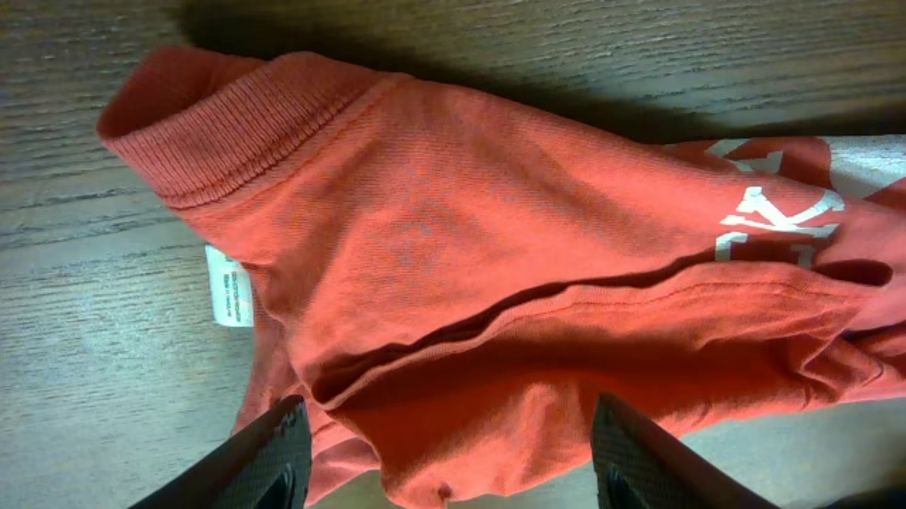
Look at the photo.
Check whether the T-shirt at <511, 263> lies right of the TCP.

yes

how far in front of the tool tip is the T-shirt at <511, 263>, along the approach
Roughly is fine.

6 centimeters

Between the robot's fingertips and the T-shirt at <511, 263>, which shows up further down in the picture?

the robot's fingertips

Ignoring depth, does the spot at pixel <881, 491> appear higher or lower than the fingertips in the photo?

lower

